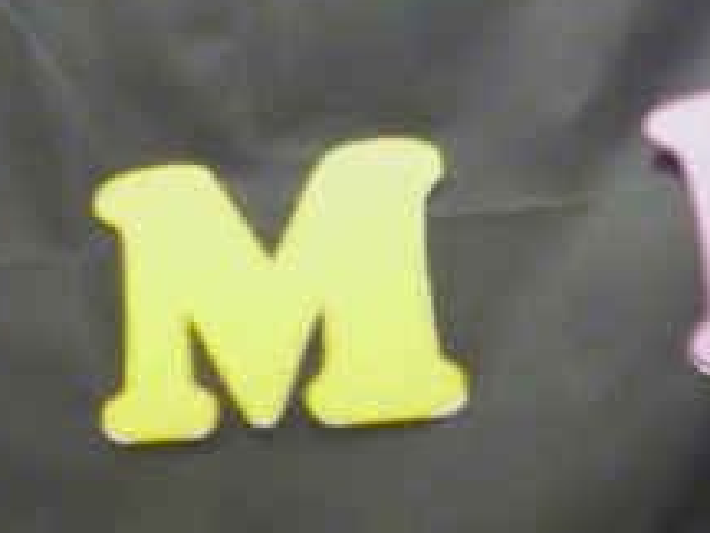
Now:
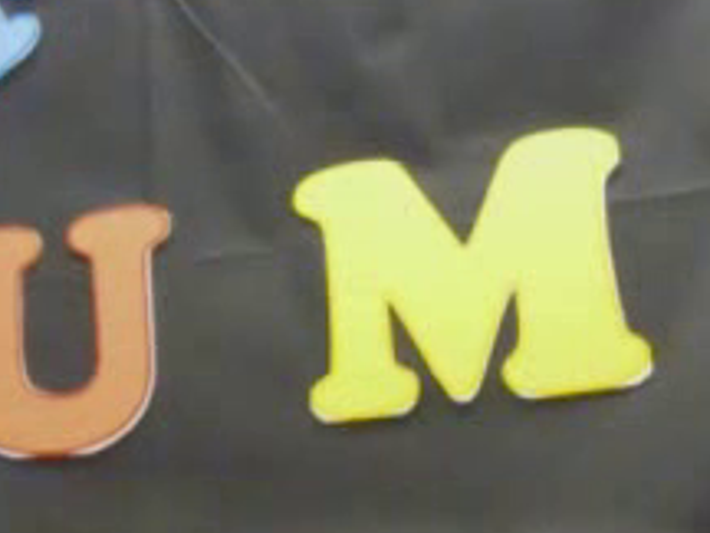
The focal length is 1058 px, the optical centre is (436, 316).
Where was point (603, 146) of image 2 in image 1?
[425, 158]
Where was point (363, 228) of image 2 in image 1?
[165, 237]
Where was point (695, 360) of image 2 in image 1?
[512, 389]
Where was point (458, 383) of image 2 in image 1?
[258, 406]
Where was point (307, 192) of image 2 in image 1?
[109, 196]
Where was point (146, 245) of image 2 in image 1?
out of view
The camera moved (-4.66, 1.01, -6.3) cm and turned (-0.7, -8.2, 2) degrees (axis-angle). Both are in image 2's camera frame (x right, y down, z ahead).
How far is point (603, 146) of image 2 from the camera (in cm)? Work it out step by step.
In image 1: (425, 158)
Lens distortion: too large to triangulate
Depth: about 110.0 cm
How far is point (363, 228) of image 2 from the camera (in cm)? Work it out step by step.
In image 1: (165, 237)
Lens distortion: too large to triangulate
Depth: about 112.9 cm
